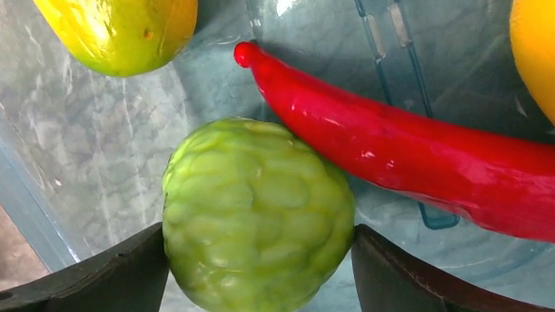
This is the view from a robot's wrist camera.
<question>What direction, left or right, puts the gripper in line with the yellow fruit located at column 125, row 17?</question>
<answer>Left.</answer>
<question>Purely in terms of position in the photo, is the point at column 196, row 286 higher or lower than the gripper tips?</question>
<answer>Lower.</answer>
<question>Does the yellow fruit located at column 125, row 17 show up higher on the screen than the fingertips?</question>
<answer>Yes.</answer>
